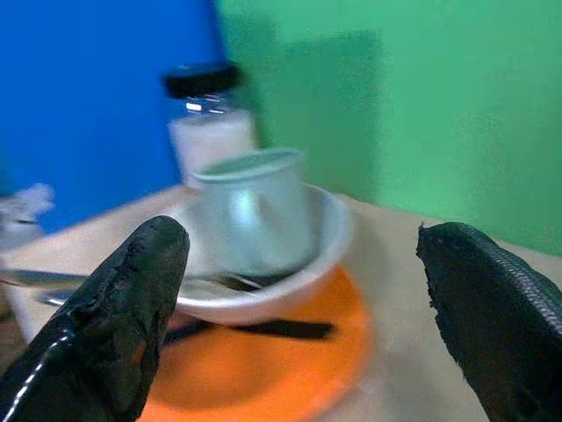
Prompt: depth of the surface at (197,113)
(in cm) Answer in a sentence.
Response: Measured from the camera, the surface at (197,113) is 42.3 cm away.

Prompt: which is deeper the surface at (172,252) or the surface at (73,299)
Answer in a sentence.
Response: Between the surface at (172,252) and the surface at (73,299), the object deeper in the scene is the surface at (172,252).

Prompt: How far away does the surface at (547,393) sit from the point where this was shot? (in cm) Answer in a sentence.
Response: From where the picture was taken, the surface at (547,393) is about 5.9 cm away.

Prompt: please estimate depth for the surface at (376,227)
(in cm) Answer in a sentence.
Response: The z-distance from the camera to the surface at (376,227) is 37.5 cm.

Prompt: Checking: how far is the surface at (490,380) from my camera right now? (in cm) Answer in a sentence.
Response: The z-distance from the camera to the surface at (490,380) is 7.1 cm.

